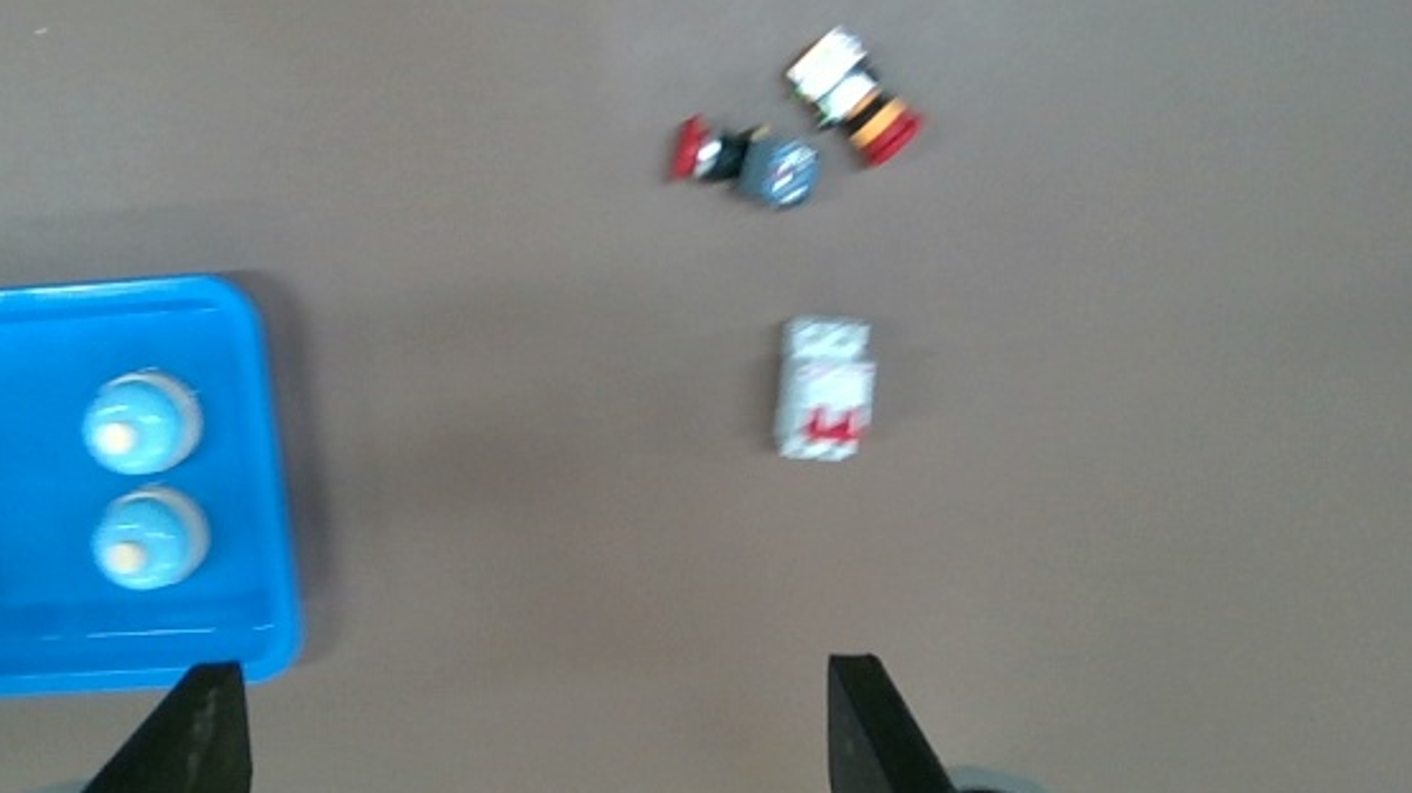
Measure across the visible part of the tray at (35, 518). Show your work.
Real span ≈ 26.3 cm
Endpoints: (18, 288), (48, 690)
Span in the image = √((48 − 18)² + (690 − 288)²) = 403 px
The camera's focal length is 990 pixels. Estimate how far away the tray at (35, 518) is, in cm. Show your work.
Distance from the camera = focal length × real span / span in the image = 990 × 26.3 / 403 = 64.6 cm
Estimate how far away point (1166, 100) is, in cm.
57.4
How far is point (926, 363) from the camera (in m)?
0.605
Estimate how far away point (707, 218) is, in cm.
59.6
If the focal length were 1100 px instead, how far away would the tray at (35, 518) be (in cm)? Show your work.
Distance from the camera = focal length × real span / span in the image = 1100 × 26.3 / 403 = 71.8 cm
